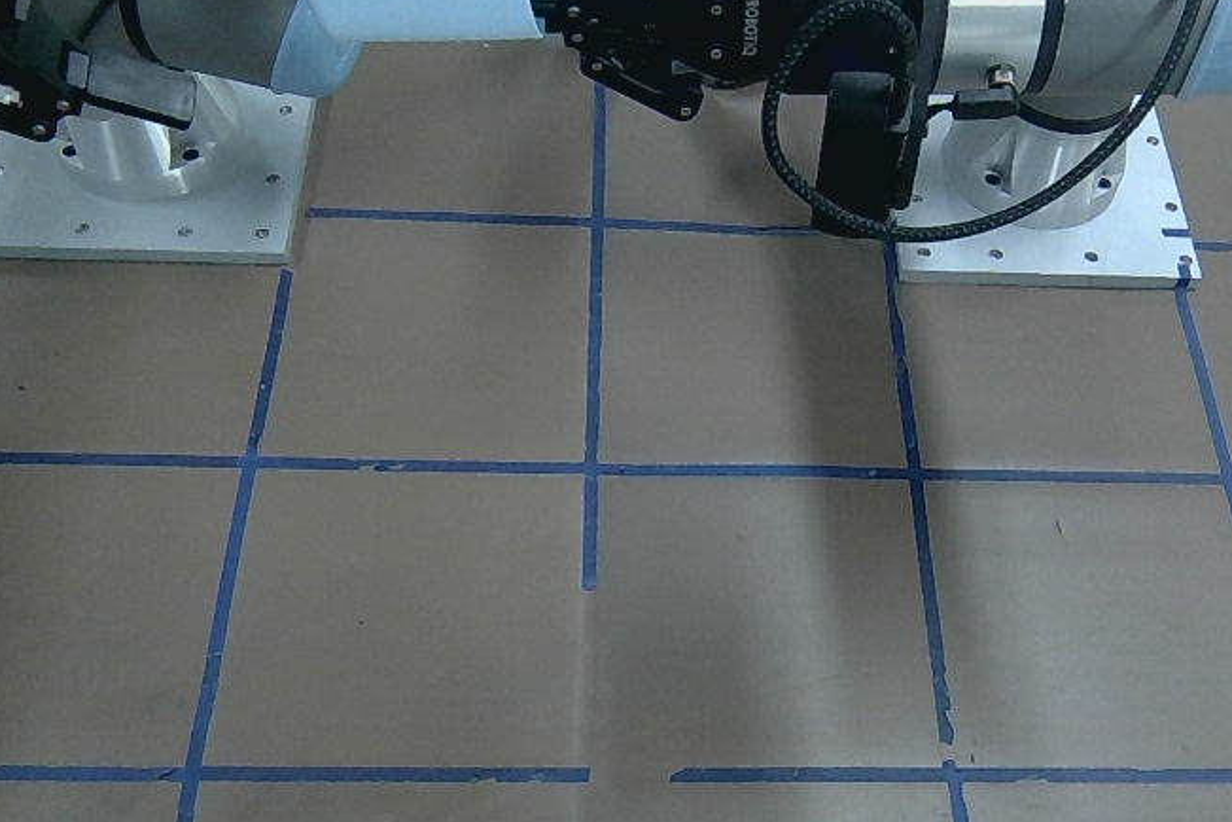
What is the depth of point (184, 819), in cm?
82.4
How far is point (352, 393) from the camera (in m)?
0.994
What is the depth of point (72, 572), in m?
0.906
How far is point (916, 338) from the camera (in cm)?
104.4
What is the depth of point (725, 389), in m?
1.013
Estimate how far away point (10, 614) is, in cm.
89.2
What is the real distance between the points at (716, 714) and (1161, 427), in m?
0.430
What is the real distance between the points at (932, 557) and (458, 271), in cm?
44.0
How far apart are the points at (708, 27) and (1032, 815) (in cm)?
53.7
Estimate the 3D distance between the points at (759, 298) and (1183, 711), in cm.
45.1
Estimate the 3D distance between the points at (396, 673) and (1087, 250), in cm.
65.3
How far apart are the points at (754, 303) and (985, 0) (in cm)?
54.9
